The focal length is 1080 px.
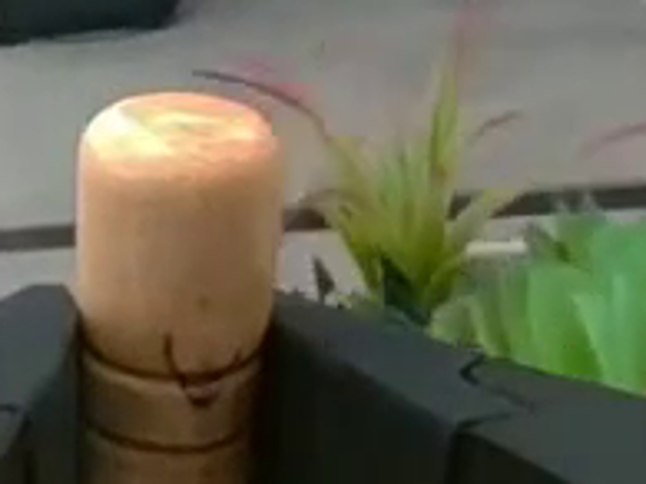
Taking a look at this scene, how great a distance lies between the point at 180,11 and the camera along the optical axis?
2730 millimetres

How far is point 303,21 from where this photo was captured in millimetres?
2654

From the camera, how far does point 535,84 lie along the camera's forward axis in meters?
2.380

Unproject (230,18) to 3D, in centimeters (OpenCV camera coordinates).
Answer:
(-23.3, -55.8, 268.5)

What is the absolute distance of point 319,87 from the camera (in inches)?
94.04

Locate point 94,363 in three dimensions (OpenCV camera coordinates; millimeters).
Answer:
(-20, 11, 94)

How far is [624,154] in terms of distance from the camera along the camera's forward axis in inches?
85.05

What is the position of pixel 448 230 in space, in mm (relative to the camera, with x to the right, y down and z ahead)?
(24, -3, 230)

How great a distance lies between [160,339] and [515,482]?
0.038 meters

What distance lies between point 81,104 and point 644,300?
2.239m

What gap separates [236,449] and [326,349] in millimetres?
19

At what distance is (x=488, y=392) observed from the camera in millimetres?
75

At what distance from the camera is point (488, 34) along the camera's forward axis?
8.438 feet

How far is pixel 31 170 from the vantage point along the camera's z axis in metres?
2.138

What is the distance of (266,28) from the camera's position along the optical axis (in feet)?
8.669
